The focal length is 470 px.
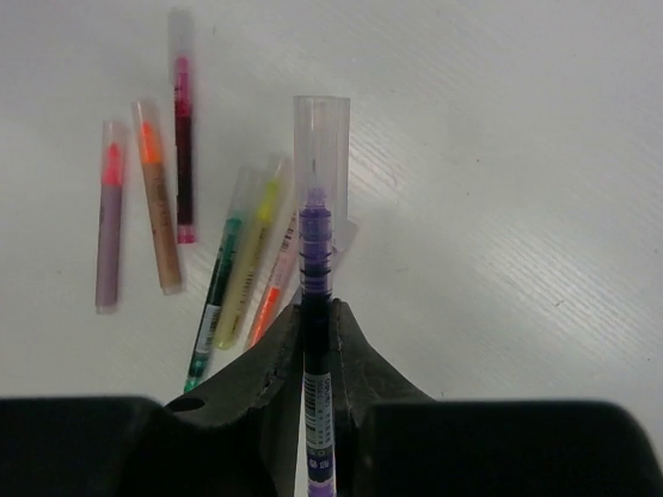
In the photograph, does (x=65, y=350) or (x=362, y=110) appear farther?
(x=65, y=350)

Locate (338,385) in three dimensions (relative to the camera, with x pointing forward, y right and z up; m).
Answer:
(0.084, 0.001, -0.024)

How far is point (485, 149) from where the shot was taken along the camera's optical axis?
0.256m

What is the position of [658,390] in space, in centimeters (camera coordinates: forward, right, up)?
(24.4, 17.2, -7.5)

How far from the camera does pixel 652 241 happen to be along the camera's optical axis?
24.3 cm

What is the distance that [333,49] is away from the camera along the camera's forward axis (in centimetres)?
26.8

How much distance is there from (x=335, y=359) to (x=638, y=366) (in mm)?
223

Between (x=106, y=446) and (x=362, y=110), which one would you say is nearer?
(x=106, y=446)

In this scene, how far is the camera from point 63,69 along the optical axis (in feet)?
0.969

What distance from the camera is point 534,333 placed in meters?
0.254

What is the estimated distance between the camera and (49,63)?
0.974 ft

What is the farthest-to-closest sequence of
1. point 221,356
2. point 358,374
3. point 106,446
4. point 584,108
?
point 221,356 → point 584,108 → point 358,374 → point 106,446

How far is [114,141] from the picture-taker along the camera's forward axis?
29.1cm

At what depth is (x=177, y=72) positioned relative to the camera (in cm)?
28.3

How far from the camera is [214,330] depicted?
11.02 inches

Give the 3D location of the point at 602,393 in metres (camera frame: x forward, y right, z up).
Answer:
(0.249, 0.145, -0.078)

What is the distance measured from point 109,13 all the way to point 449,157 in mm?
225

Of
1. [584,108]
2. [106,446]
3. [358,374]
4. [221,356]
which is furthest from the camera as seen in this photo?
[221,356]

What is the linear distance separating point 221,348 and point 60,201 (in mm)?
140

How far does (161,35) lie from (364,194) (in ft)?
0.516

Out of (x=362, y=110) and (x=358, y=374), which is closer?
(x=358, y=374)

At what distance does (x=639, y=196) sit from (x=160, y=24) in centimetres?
28.9

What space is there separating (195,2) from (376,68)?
0.117 meters
